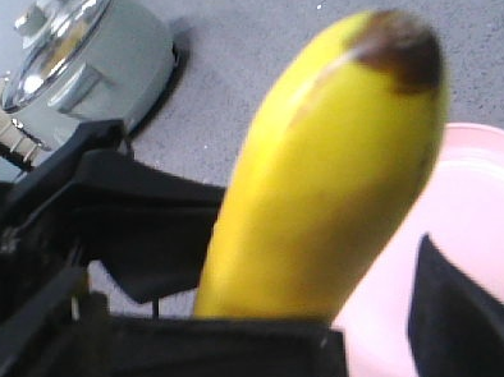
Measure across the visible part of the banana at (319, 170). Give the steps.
Real span ≈ 3.6 cm
Edge pixels: (243, 145), (413, 201)
Span in pixels = √((413 - 243)² + (201 - 145)²) = 179 px
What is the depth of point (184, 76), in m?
0.861
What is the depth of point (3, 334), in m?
0.088
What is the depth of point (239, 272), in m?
0.152
